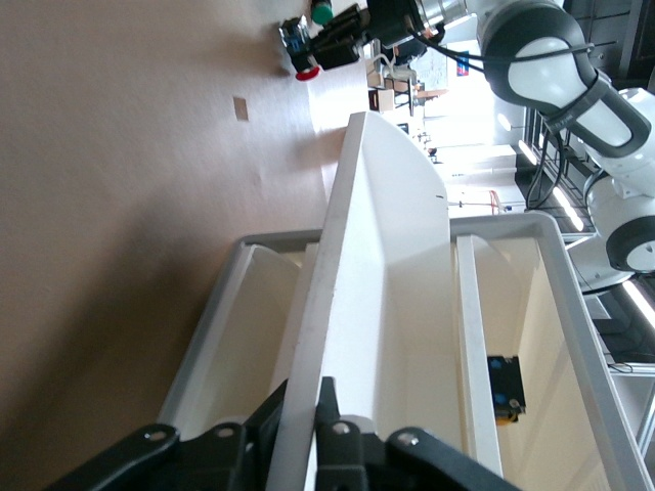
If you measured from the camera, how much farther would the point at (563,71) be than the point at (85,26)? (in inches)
8.6
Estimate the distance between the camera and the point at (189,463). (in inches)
4.0
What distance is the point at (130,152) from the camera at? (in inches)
10.2
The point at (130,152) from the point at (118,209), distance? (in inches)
1.6
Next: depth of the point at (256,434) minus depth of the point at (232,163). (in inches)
-11.1
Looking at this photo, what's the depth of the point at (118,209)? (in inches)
9.7
